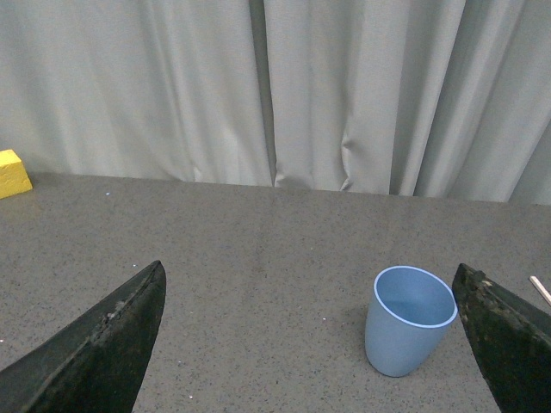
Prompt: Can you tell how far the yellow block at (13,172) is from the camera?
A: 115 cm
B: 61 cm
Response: B

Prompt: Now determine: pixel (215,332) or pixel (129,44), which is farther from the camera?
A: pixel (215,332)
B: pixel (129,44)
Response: B

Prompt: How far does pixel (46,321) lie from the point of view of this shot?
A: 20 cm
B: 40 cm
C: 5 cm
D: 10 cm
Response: B

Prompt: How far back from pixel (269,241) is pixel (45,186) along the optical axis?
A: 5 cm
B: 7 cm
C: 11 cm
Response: C

